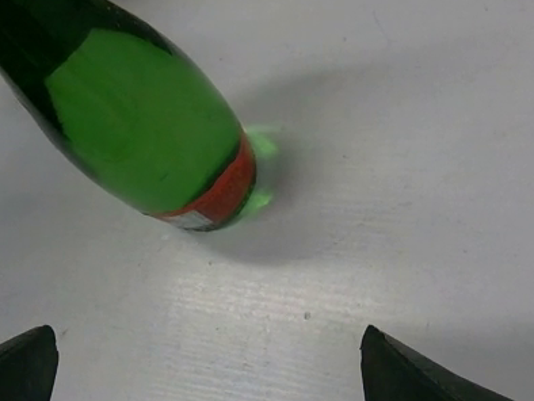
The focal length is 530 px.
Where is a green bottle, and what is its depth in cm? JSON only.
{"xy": [115, 96], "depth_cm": 18.3}
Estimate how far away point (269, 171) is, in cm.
27.6
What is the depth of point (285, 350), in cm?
24.7
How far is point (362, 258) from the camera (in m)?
0.243
